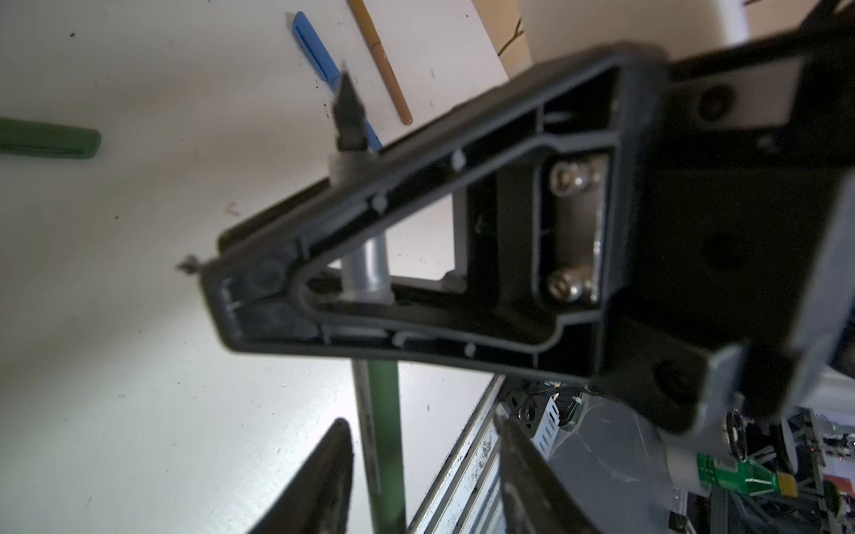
1. In this photo, is the blue pen at 319,60 on the left or the right side of the gripper?
Left.
2. If the goal is clearance from the orange-brown pen at 384,65, is the correct sideways move for the gripper right or left?
Right.
3. To move away from the orange-brown pen at 384,65, should the gripper go up or down in the image?
Down.
